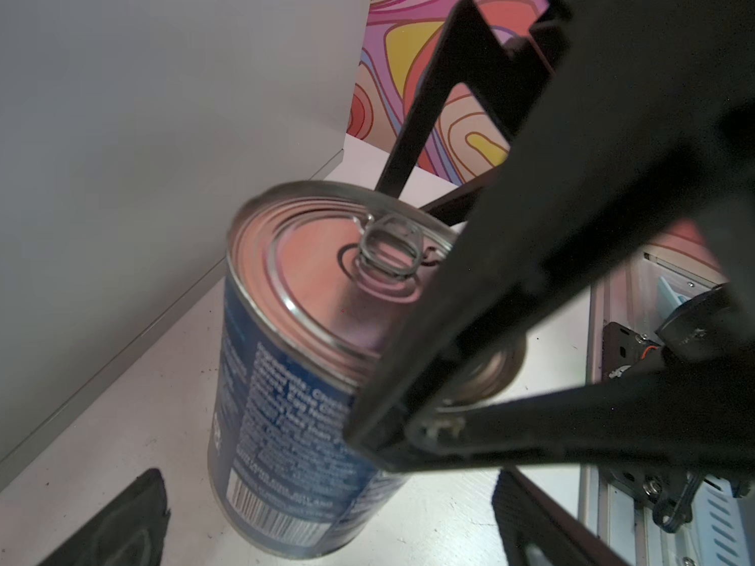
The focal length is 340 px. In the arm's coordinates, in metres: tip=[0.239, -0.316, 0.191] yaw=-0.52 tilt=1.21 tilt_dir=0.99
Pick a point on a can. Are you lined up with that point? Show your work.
Can: pixel (299, 366)
Where the gripper would land if it went straight down: (328, 492)
Offset right in the image ~ -0.012 m
Offset up in the image ~ 0.011 m
Image right, in the arm's axes = (cos(yaw), sin(yaw)) = (cos(-0.52), sin(-0.52)) = (0.868, -0.497)
Image up, in the arm's axes = (-sin(yaw), cos(yaw)) = (0.497, 0.868)
Move = offset right * image right + offset up * image up = -0.012 * (0.868, -0.497) + 0.011 * (0.497, 0.868) = (-0.005, 0.016) m
Target = tip + move = (0.239, -0.316) + (-0.005, 0.016) = (0.234, -0.300) m
Length of the move = sqrt((-0.005)**2 + 0.016**2) = 0.017 m
Lined up (within 0.02 m)? 0.017 < 0.02, so yes
